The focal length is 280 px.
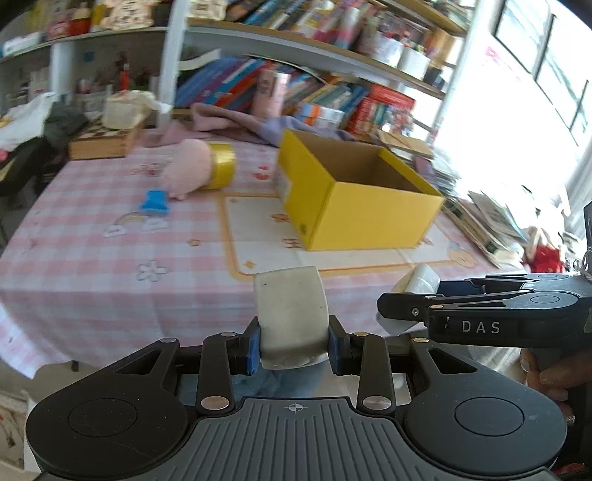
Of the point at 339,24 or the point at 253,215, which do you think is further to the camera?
the point at 339,24

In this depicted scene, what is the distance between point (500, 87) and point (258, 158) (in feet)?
5.24

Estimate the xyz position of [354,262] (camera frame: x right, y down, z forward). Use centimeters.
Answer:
(8.6, 1.1, 42.1)

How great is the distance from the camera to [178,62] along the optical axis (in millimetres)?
579

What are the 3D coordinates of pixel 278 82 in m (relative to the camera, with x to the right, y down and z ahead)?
(-0.056, -0.490, 0.671)

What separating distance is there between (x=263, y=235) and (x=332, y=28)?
29.32 inches

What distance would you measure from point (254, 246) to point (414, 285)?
250 mm

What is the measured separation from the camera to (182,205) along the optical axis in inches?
16.47

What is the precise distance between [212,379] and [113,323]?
0.31m

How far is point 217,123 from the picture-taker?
2.088 ft

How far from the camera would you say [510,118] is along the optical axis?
4.140 ft

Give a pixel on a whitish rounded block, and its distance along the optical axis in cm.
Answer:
(291, 314), 13.9 cm

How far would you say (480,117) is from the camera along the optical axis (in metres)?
1.23

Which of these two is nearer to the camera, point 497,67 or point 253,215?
point 253,215

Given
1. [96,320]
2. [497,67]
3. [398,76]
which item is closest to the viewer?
[96,320]

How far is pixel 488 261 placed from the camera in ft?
1.89

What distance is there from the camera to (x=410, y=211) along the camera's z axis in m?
0.42

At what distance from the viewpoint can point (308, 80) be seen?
0.77 m
